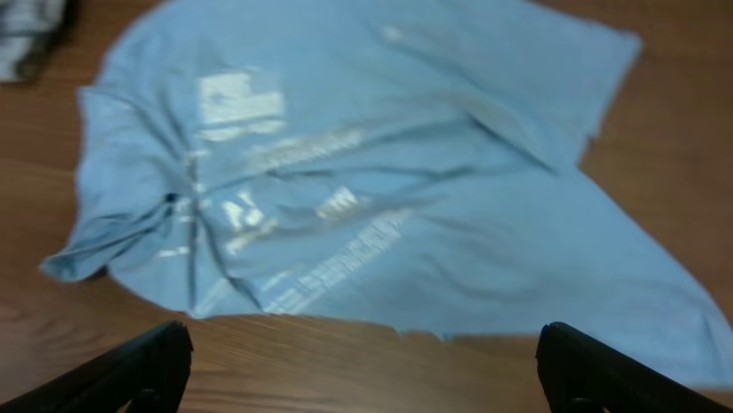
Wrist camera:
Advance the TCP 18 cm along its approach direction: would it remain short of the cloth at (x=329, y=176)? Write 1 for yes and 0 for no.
1
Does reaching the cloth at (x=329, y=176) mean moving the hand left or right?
Left.
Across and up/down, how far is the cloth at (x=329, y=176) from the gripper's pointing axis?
Left: 3.6 cm, down: 5.9 cm.
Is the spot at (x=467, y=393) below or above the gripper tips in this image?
Below.
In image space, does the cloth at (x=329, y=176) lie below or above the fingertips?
Above.
